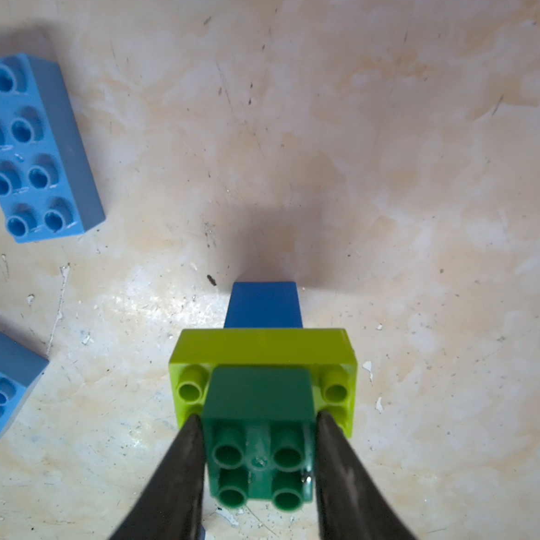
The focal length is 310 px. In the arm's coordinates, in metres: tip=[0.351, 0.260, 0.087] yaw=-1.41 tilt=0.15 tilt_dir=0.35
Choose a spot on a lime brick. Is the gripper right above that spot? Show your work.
Lime brick: pixel (257, 345)
Going straight down, the gripper lands at: (259, 431)
Offset right in the image ≈ -0.002 m
Offset up in the image ≈ 0.022 m
Image right, in the arm's axes = (cos(yaw), sin(yaw)) = (cos(-1.41), sin(-1.41)) = (0.160, -0.987)
Image up, in the arm's axes = (-sin(yaw), cos(yaw)) = (0.987, 0.160)
Move = offset right × image right + offset up × image up = -0.002 × (0.160, -0.987) + 0.022 × (0.987, 0.160) = (0.021, 0.005) m
New position = tip + move = (0.351, 0.260) + (0.021, 0.005) = (0.372, 0.265) m
Distance to move = √(0.021² + 0.005²) = 0.022 m
Lined up (within 0.02 m)? 0.022 ≥ 0.02, so no
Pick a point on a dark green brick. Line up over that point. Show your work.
Dark green brick: pixel (259, 460)
Going straight down, the gripper lands at: (259, 431)
Offset right in the image ≈ -0.001 m
Offset up in the image ≈ 0.003 m
Image right, in the arm's axes = (cos(yaw), sin(yaw)) = (cos(-1.41), sin(-1.41)) = (0.160, -0.987)
Image up, in the arm's axes = (-sin(yaw), cos(yaw)) = (0.987, 0.160)
Move = offset right × image right + offset up × image up = -0.001 × (0.160, -0.987) + 0.003 × (0.987, 0.160) = (0.003, 0.001) m
New position = tip + move = (0.351, 0.260) + (0.003, 0.001) = (0.354, 0.261) m
Distance to move = √(0.003² + 0.001²) = 0.003 m
Lined up before moving (within 0.02 m)? 0.003 < 0.02, so yes
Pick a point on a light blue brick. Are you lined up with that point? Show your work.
Light blue brick: pixel (26, 143)
Going straight down, the gripper lands at: (259, 431)
Offset right in the image ≈ -0.090 m
Offset up in the image ≈ 0.077 m
Image right, in the arm's axes = (cos(yaw), sin(yaw)) = (cos(-1.41), sin(-1.41)) = (0.160, -0.987)
Image up, in the arm's axes = (-sin(yaw), cos(yaw)) = (0.987, 0.160)
Move = offset right × image right + offset up × image up = -0.090 × (0.160, -0.987) + 0.077 × (0.987, 0.160) = (0.062, 0.101) m
New position = tip + move = (0.351, 0.260) + (0.062, 0.101) = (0.413, 0.361) m
Distance to move = √(0.062² + 0.101²) = 0.119 m
Lined up (within 0.02 m)? 0.119 ≥ 0.02, so no
